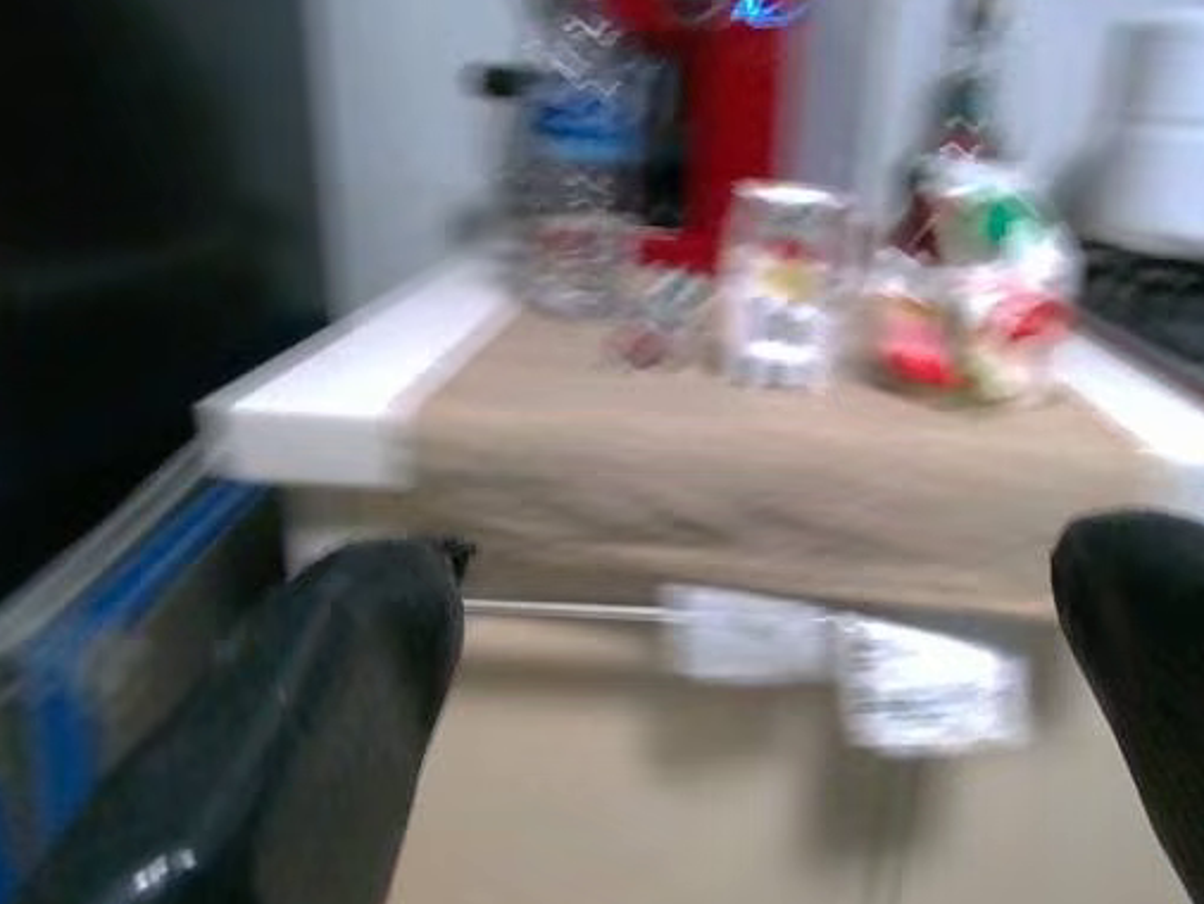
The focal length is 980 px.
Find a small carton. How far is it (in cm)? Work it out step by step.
Pixel: (779, 284)
Edge pixels: (767, 389), (801, 183)
Size in pixels = sqrt((801 - 767)^2 + (389 - 183)^2) = 209 px
True size ≈ 10.4 cm
Distance = focal length * true size / size in pixels = 980 * 10.4 / 209 = 48.8 cm
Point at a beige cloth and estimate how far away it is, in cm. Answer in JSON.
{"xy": [745, 474], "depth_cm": 43.7}
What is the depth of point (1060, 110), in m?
0.84
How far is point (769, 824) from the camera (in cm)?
53.2
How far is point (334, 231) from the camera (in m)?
0.89
